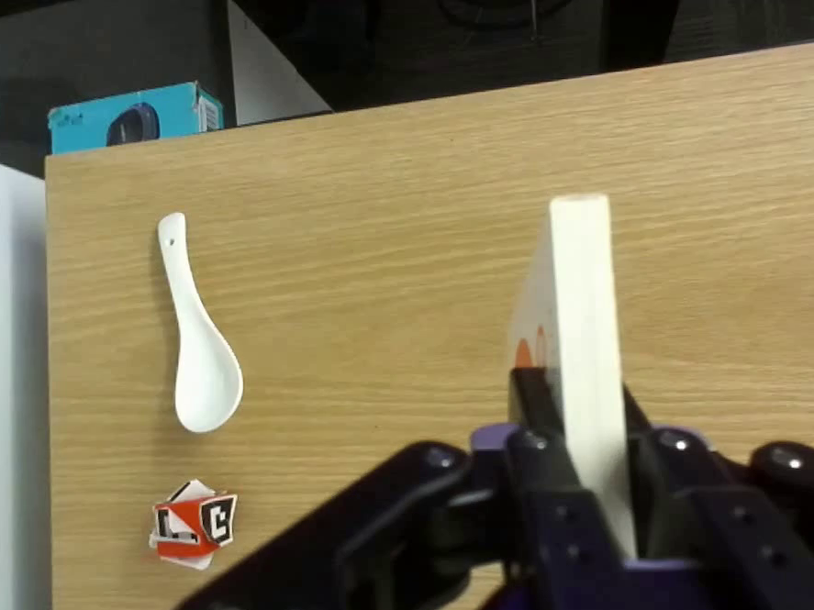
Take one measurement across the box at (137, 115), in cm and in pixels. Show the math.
Actual span ≈ 16.7 cm
Edge pixels: (50, 128), (220, 104)
Span in the image = √((220 - 50)² + (128 - 104)²) = 172 px
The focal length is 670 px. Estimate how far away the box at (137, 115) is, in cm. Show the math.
Distance = focal length · actual span / span in the image = 670 · 16.7 / 172 = 65.1 cm
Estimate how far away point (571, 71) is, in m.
1.173
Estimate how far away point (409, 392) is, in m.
0.389
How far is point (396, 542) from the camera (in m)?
0.102
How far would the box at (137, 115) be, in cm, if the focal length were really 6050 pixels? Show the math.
Distance = focal length · actual span / span in the image = 6050 · 16.7 / 172 = 587.4 cm
